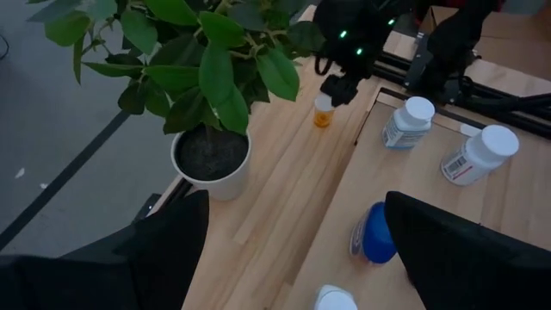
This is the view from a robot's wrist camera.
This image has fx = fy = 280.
To face the blue bottle near x=372, y=244 head-on, the hand should translate 91 mm right and 133 mm down.
In the left-right direction, the white cap near x=417, y=111 is displaced from the claw by 180 mm right.
